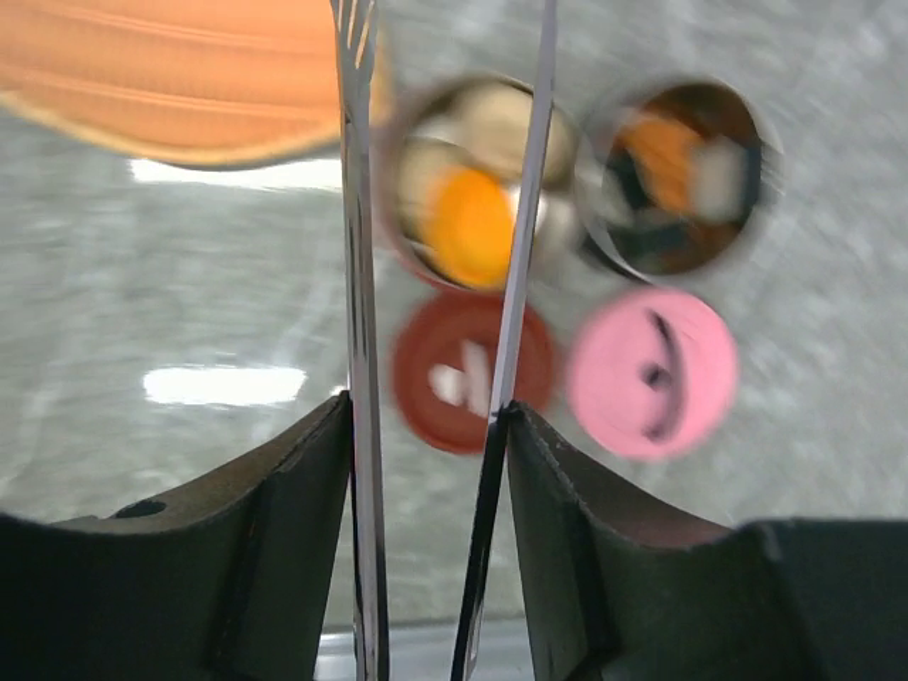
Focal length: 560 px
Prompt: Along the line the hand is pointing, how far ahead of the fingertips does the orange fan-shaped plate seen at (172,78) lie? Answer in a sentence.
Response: In the gripper's forward direction, the gap from the tips to the orange fan-shaped plate seen at (172,78) measures 23.0cm.

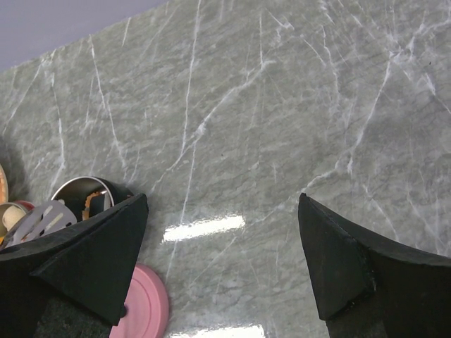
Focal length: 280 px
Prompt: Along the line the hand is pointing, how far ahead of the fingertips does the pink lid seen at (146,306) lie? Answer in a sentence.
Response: In the gripper's forward direction, the gap from the tips to the pink lid seen at (146,306) measures 0.9cm.

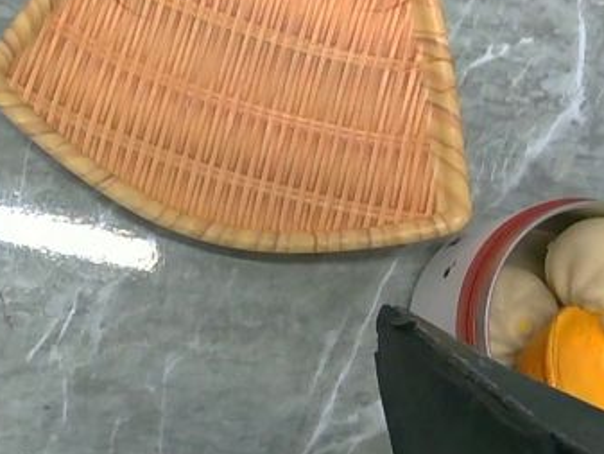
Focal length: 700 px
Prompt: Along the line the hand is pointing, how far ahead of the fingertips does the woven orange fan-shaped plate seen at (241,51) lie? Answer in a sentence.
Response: In the gripper's forward direction, the gap from the tips to the woven orange fan-shaped plate seen at (241,51) measures 21.5cm.

